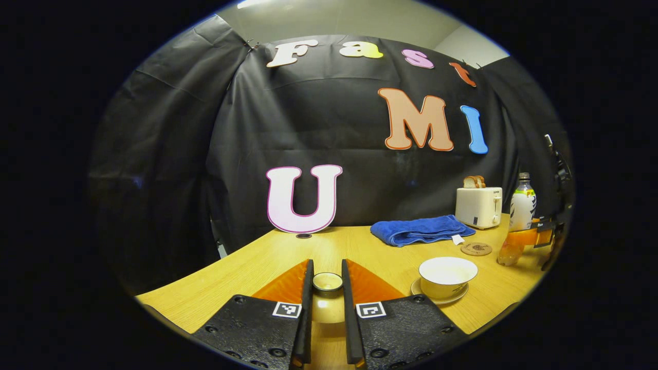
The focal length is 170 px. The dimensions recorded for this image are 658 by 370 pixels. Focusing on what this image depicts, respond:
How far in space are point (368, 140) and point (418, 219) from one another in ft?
1.368

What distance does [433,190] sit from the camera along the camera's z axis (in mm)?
583

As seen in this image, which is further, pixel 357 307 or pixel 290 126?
pixel 290 126

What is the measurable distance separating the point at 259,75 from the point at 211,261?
0.998 m

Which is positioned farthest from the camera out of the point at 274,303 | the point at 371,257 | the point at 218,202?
the point at 218,202

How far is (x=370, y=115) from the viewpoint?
576mm

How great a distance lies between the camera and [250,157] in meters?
0.588

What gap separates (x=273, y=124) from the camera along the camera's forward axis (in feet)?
1.981

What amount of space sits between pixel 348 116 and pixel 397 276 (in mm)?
605

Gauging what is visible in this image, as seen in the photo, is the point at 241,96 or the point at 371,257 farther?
the point at 241,96

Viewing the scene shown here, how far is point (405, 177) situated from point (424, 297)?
0.591 meters

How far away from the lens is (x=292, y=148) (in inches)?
24.25

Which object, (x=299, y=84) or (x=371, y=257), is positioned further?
(x=299, y=84)

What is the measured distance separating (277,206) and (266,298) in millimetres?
507

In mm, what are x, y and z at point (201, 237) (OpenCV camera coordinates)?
(-489, 224, 467)

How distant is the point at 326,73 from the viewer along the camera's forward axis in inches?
22.57

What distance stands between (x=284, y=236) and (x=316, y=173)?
282mm

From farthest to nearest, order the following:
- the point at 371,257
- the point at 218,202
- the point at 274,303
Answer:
the point at 218,202, the point at 371,257, the point at 274,303

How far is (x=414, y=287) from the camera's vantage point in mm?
168

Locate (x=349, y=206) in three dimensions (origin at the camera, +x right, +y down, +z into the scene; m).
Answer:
(0.081, 0.089, 0.624)

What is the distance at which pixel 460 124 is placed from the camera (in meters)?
0.527

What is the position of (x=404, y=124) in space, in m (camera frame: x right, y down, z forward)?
(0.299, -0.276, 0.557)

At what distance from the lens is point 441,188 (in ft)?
1.894
